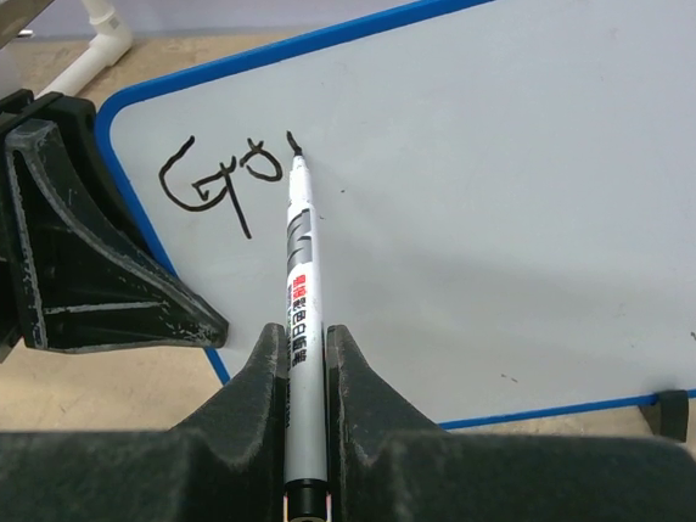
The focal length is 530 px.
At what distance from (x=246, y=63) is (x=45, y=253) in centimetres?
11.1

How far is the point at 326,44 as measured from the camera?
0.608 feet

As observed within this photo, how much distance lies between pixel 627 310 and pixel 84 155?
9.65 inches

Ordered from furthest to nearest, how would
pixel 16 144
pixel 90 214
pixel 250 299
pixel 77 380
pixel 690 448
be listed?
1. pixel 77 380
2. pixel 690 448
3. pixel 250 299
4. pixel 90 214
5. pixel 16 144

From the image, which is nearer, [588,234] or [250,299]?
[588,234]

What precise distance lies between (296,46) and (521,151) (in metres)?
0.09

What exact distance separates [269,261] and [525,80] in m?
0.12

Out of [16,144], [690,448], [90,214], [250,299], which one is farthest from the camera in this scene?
[690,448]

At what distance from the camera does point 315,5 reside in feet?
1.93

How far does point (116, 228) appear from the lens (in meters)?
0.23

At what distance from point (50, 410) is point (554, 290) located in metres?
0.35

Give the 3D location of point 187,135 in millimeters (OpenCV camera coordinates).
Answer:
(-62, -48, 201)

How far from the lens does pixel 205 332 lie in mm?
240

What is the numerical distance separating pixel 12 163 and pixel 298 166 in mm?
102

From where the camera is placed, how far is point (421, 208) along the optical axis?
0.22 m

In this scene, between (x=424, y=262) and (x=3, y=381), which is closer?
(x=424, y=262)

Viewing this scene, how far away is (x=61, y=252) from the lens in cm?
20.8

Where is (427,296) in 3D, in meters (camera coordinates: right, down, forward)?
(0.035, 0.016, 0.239)

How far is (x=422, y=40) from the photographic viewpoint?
18.4 cm

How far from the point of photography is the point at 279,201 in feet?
0.70

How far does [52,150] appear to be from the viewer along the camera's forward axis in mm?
190

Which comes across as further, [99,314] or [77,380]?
[77,380]

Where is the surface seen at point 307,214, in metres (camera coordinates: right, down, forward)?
(-0.013, -0.015, 0.170)
